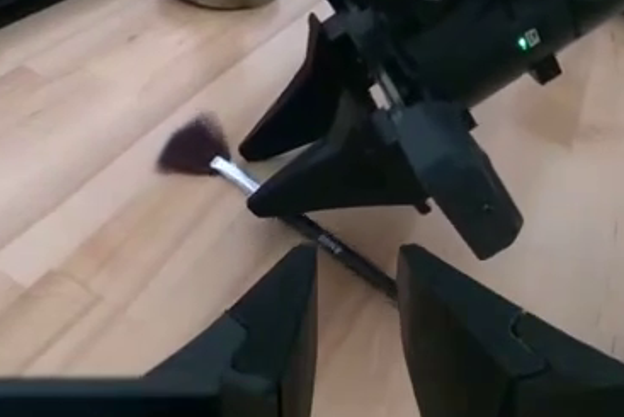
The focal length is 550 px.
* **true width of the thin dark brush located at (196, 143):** 33 mm
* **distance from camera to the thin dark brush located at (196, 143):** 293 mm
